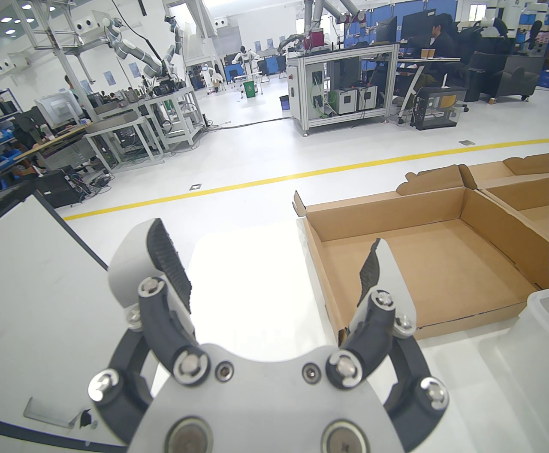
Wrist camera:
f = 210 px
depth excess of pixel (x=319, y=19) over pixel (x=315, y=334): 7.1ft
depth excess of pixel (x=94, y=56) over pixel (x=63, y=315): 11.3ft
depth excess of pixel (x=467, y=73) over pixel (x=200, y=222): 1.6ft
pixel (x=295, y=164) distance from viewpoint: 7.5ft
